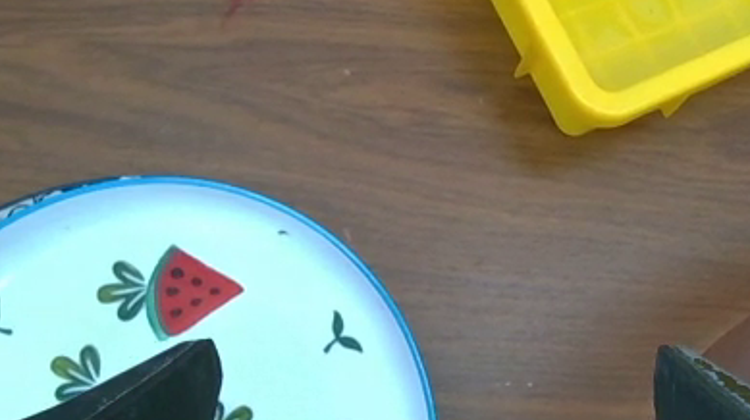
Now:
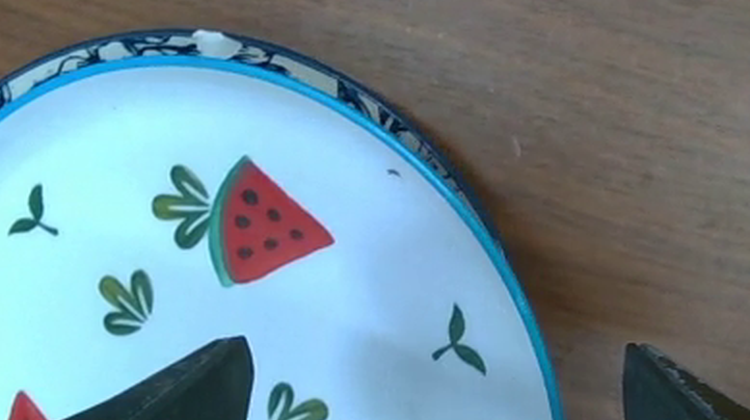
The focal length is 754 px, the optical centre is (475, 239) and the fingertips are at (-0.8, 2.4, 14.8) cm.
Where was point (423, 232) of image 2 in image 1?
[307, 267]
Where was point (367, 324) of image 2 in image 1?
[273, 341]
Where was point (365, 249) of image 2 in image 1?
[267, 289]
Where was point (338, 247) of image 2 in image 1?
[247, 293]
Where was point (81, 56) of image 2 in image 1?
[27, 203]
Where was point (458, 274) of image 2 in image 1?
[335, 288]
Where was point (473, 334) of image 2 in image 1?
[350, 327]
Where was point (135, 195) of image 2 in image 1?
[83, 289]
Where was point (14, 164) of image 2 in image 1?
out of view
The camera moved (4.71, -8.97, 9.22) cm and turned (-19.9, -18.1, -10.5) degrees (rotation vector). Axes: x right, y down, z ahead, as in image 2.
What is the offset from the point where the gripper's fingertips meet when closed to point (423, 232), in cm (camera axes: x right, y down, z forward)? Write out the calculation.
Match in image 1: (307, 267)
Lens distortion: small
With the camera's turn undone = (307, 267) rotated by (19.9, 18.1, 10.5) degrees = (569, -12)
Shift in y = -12 - 232 = -244 px
Pixels from centre = -12 - 239 = -251 px
Depth = (focal length * move down - pixels from centre * move ahead) / shift = (754 * (-8.97) - (-251) * 9.22) / (-244) = (-6763.38 - (-2314.22)) / (-244) = -4449.16 / (-244) = 18.2 cm
Right of the camera = (x - centre x) * depth / focal length = (423 - 475) * 18.2 / 754 = -1.3 cm
Down from the camera = (y - centre y) * depth / focal length = (232 - 239) * 18.2 / 754 = -0.2 cm
From the fingertips = (right, down, depth) - fingertips = (-1.3, -0.2, 18.2) - (-0.8, 2.4, 14.8) = (-0.5, -2.6, 3.4) cm
Between the fingers? no
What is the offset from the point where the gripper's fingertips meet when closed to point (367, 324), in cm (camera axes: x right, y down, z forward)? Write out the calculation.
Match in image 1: (273, 341)
Lens distortion: small
With the camera's turn undone = (273, 341) rotated by (19.9, 18.1, 10.5) degrees = (525, 60)
Shift in y = 60 - 324 = -264 px
Pixels from centre = 60 - 239 = -179 px
Depth = (focal length * move down - pixels from centre * move ahead) / shift = (754 * (-8.97) - (-179) * 9.22) / (-264) = (-6763.38 - (-1650.38)) / (-264) = -5113 / (-264) = 19.4 cm
Right of the camera = (x - centre x) * depth / focal length = (367 - 475) * 19.4 / 754 = -2.8 cm
Down from the camera = (y - centre y) * depth / focal length = (324 - 239) * 19.4 / 754 = 2.2 cm
From the fingertips = (right, down, depth) - fingertips = (-2.8, 2.2, 19.4) - (-0.8, 2.4, 14.8) = (-2.0, -0.2, 4.6) cm
Between the fingers? no
